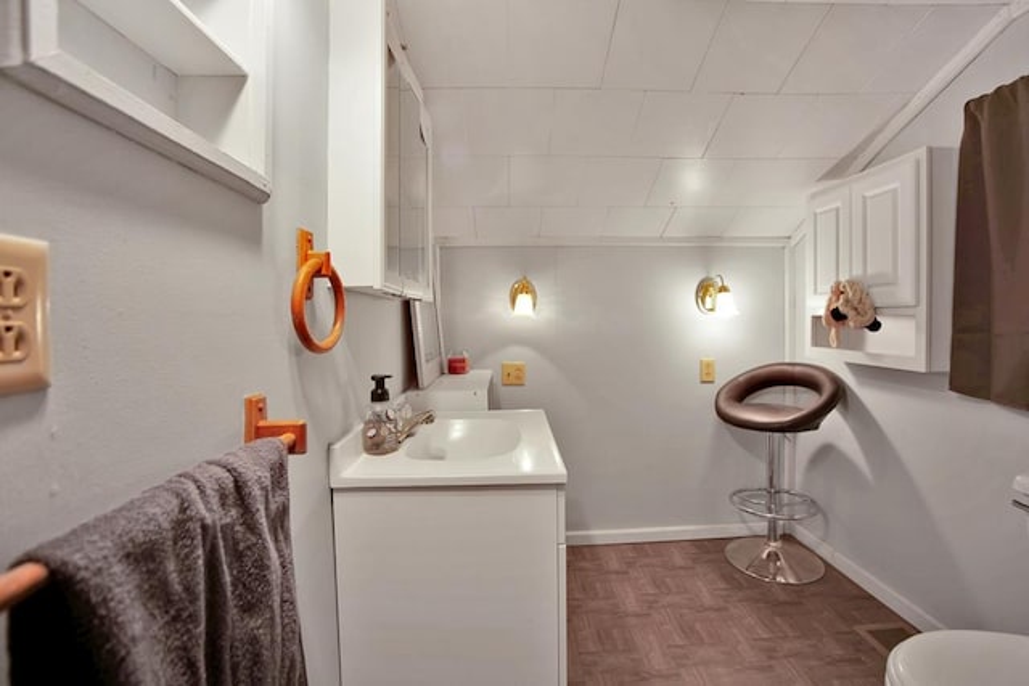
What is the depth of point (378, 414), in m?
1.314
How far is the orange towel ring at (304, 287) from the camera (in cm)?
90.5
